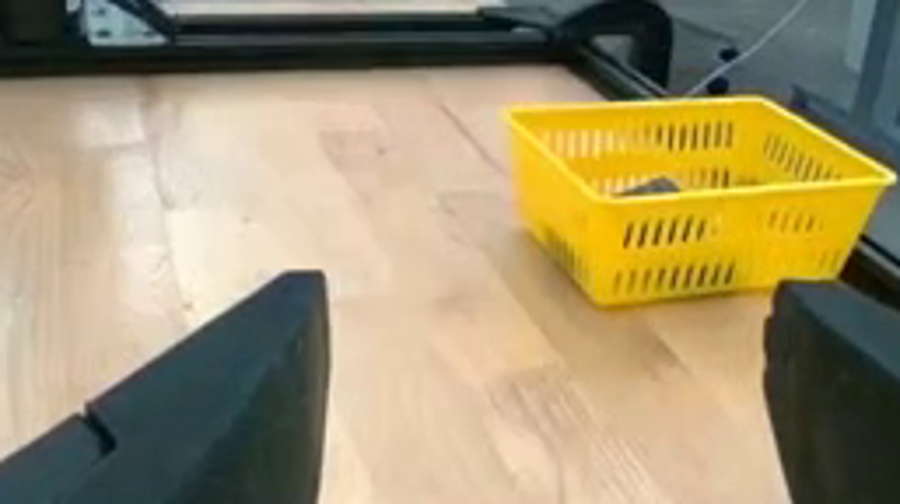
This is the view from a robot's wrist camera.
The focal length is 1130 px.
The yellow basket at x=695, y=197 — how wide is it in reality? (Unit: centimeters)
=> 16.4 cm
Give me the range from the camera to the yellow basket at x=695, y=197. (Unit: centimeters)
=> 46.8 cm
